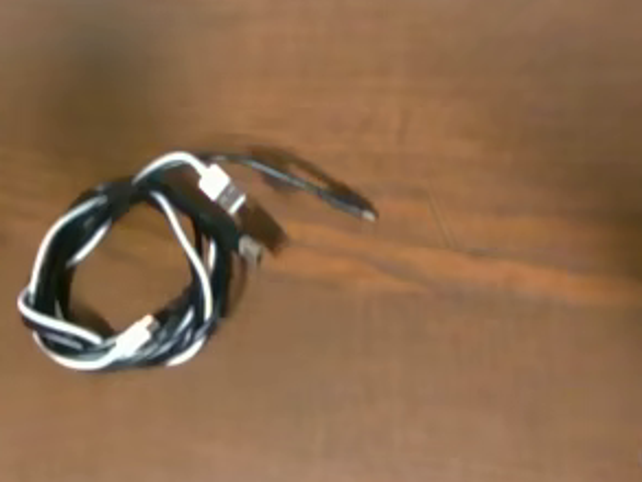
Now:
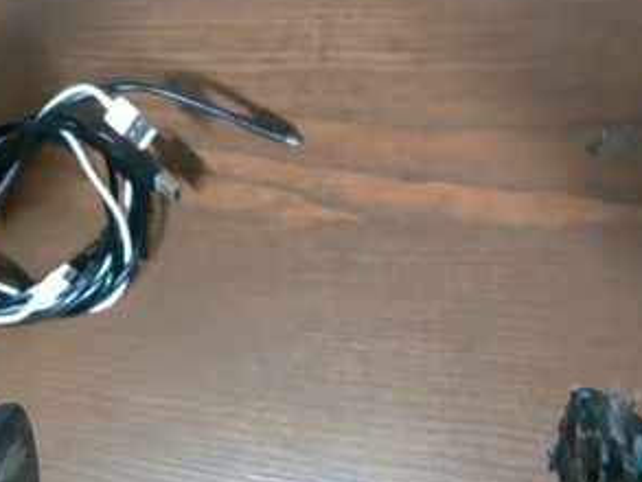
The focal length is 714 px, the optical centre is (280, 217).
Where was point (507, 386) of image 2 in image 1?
[571, 462]
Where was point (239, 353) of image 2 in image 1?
[309, 413]
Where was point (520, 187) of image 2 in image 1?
[586, 270]
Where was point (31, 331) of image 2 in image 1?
[110, 380]
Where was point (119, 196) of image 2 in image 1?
[204, 257]
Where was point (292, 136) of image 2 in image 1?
[368, 211]
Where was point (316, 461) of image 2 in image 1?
out of view
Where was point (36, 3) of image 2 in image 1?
[138, 81]
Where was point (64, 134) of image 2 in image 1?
[157, 198]
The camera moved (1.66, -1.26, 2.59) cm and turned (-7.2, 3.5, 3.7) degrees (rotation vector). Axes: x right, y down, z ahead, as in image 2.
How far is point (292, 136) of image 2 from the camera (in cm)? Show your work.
In image 1: (368, 211)
Lens distortion: small
Corrected for the turn = (368, 211) rotated by (7.2, -3.5, -3.7) degrees = (321, 117)
Shift in x = 321 - 292 = 29 px
Pixels from centre = 321 - 280 = 41 px
Depth = (focal length * move right - pixels from centre * move ahead) / shift = (714 * 1.66 - 41 * 2.59) / 29 = (1185.24 - 106.19) / 29 = 1079.05 / 29 = 37.2 cm
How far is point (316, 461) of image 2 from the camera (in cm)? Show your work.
In image 1: out of view, so can't triangulate
Depth by eye ~ 32.2 cm
